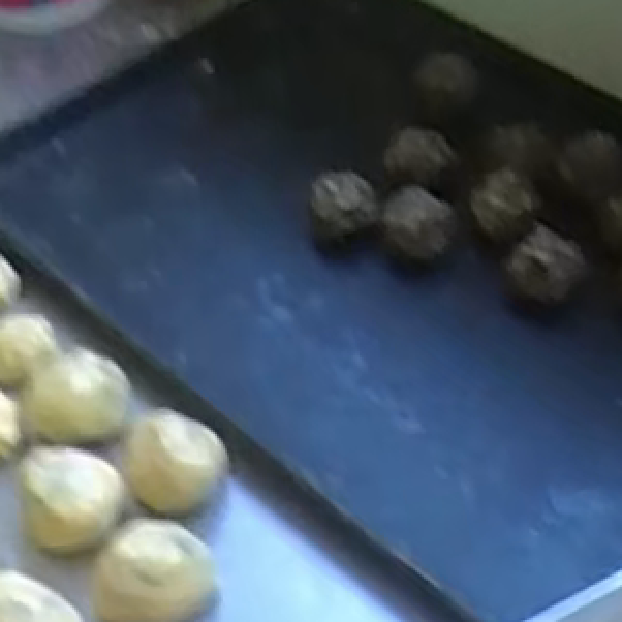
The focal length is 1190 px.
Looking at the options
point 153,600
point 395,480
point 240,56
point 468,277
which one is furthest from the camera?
point 240,56

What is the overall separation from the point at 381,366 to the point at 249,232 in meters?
0.160

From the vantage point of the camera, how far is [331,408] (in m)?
0.741

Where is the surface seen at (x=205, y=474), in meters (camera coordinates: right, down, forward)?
(-0.060, 0.094, 0.685)

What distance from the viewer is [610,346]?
74.3 centimetres

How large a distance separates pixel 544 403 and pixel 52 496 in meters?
0.297

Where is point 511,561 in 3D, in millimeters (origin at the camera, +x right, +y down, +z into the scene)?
(115, 144, 666)

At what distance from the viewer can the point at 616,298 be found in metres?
0.752

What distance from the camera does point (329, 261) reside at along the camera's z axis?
2.673ft

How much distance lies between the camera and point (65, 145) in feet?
3.054

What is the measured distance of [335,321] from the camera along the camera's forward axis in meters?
0.777

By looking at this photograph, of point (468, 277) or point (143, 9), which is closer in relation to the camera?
point (468, 277)

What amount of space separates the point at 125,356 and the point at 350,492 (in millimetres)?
165

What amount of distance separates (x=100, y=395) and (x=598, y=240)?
0.330 metres

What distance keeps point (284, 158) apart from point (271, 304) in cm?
18.3

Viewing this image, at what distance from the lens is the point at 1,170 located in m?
0.922

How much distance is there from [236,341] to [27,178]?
0.818 ft

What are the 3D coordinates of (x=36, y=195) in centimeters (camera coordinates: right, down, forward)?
(-20.5, -8.5, 92.3)

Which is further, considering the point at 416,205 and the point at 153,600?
the point at 416,205

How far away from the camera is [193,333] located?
78.9 cm

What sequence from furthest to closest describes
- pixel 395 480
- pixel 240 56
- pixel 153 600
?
pixel 240 56 > pixel 395 480 > pixel 153 600

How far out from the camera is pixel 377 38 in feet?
3.303
